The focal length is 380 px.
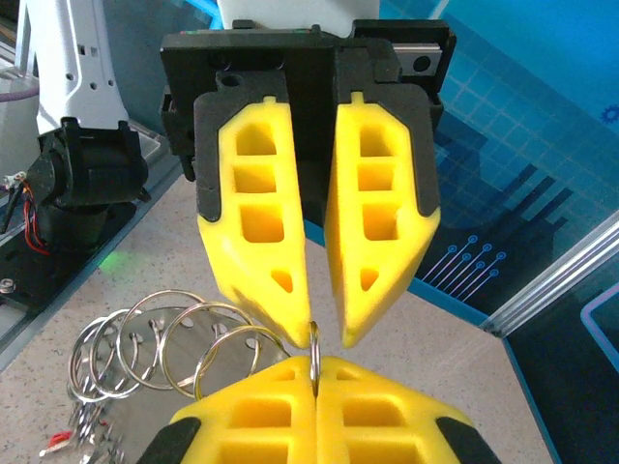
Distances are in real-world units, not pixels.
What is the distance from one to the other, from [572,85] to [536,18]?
121 mm

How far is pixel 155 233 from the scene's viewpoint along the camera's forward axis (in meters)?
0.501

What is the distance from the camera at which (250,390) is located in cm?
7.3

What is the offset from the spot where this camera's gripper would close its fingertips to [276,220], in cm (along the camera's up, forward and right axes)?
(3.8, 0.5, -1.0)

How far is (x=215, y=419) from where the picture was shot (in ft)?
0.209

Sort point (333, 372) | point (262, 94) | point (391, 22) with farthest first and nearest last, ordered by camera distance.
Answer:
1. point (391, 22)
2. point (262, 94)
3. point (333, 372)

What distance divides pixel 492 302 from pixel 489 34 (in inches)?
21.15

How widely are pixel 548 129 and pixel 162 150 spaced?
651 mm

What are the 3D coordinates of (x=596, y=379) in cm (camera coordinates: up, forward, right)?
(-23.8, 62.0, 47.2)

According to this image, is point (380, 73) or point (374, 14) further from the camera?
point (374, 14)

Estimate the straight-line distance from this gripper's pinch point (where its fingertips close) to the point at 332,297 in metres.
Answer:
0.506

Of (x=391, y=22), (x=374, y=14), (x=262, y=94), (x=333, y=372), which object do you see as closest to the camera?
(x=333, y=372)

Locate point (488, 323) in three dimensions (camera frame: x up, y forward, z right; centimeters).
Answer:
(-19.5, 83.9, 39.7)

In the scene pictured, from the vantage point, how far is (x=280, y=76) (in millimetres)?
113

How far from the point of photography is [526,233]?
0.727m

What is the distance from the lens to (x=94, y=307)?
38.2 cm

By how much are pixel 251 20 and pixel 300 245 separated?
0.109m

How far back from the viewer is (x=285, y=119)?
103mm

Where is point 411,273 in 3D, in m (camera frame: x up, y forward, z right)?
(-0.010, 0.099, 0.026)

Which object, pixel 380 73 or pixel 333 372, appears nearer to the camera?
pixel 333 372

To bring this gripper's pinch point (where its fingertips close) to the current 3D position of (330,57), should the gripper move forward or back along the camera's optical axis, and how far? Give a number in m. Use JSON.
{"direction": "forward", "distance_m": 0.023}

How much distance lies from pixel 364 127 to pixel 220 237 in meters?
0.049

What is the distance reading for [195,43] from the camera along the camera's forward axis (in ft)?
0.366

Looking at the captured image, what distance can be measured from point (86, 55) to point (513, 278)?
81.0 cm

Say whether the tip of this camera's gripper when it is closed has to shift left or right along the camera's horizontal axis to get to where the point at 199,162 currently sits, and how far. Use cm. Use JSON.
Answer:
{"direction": "left", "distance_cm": 3.0}

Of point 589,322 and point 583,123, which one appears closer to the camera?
point 583,123

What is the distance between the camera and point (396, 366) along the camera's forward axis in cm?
55.1
